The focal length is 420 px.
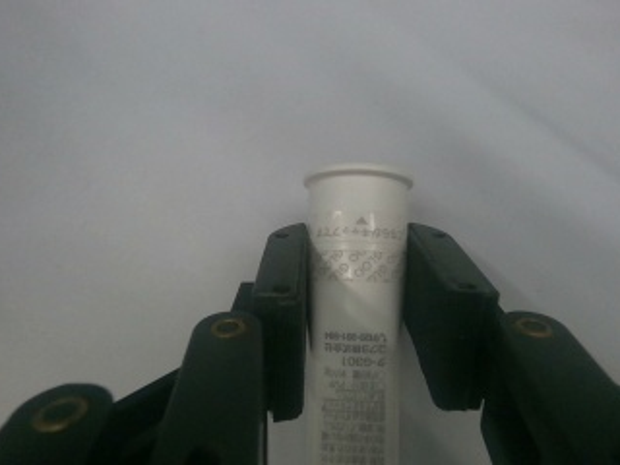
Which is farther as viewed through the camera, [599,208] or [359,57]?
[359,57]

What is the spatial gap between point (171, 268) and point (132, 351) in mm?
25

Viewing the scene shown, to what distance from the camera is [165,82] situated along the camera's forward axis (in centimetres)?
14.2

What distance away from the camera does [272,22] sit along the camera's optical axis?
5.72 inches

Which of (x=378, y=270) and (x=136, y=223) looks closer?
(x=378, y=270)

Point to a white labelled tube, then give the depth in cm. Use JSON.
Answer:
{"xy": [359, 291], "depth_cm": 8.3}

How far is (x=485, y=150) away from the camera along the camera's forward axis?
12.6 cm

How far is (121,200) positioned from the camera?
0.432 ft

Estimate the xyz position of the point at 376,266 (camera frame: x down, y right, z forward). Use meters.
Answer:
(0.007, 0.015, 0.093)

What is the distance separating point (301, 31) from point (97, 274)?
103 mm

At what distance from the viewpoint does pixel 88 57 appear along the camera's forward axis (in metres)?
0.148

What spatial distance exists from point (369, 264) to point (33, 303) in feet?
0.334

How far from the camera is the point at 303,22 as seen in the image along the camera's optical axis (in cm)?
14.4

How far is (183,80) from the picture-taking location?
0.466 ft

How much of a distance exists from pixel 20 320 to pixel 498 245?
140 mm

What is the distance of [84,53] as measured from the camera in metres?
0.148

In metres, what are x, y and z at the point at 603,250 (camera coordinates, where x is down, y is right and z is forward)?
(0.005, 0.081, 0.115)

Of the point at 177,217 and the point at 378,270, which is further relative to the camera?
the point at 177,217
